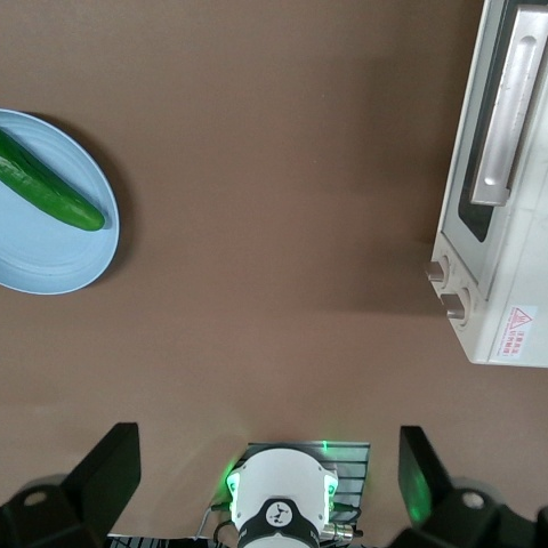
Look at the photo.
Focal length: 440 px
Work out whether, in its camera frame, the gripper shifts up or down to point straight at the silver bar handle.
Up.
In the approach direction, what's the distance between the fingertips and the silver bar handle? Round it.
16 centimetres.
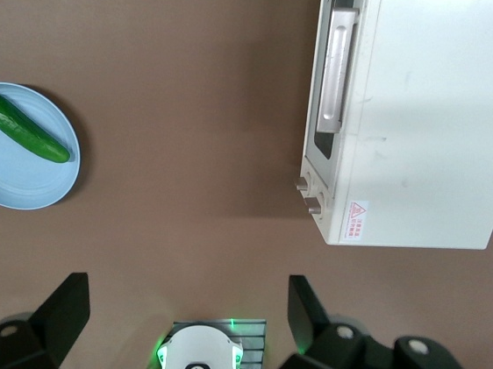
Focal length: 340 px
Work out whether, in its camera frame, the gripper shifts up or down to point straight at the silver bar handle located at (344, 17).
Up.
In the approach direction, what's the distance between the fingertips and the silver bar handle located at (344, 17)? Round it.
22 centimetres.
